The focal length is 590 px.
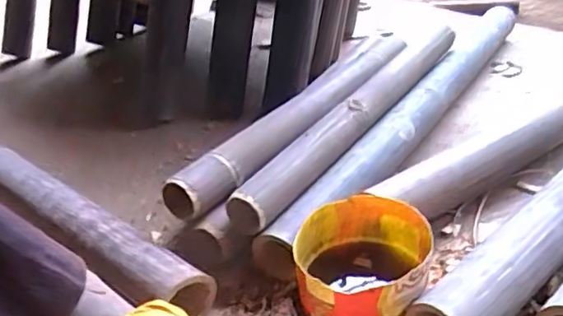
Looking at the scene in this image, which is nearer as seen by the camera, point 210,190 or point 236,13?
point 210,190

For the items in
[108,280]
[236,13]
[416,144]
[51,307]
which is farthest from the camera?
[236,13]

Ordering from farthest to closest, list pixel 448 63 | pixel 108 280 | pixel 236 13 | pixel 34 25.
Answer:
pixel 34 25 → pixel 236 13 → pixel 448 63 → pixel 108 280

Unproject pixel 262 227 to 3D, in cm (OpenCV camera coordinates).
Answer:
(-2.2, 8.4, 71.6)

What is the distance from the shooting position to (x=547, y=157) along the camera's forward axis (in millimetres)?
869

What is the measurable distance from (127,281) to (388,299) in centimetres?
28.7

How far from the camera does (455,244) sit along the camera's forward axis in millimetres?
752

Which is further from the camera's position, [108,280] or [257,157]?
[257,157]

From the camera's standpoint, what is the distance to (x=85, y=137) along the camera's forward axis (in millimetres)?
1120

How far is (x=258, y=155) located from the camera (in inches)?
31.29

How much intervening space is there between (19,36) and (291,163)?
3.141ft

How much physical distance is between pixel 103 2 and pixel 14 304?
4.103ft

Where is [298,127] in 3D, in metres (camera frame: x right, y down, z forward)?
(0.024, -0.042, 0.823)

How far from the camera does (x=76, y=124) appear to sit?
1163 mm

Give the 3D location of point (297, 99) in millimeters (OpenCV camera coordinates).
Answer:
(25, -93, 937)

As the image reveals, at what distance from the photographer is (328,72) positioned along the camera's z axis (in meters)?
1.026

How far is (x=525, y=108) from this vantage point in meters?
1.041

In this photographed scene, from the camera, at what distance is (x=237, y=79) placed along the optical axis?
1.262 meters

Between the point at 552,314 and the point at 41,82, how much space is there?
1.181 m

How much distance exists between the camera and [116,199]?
926mm

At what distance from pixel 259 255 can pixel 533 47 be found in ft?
2.549

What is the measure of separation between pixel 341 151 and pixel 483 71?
0.427m

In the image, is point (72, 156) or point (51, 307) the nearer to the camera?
point (51, 307)
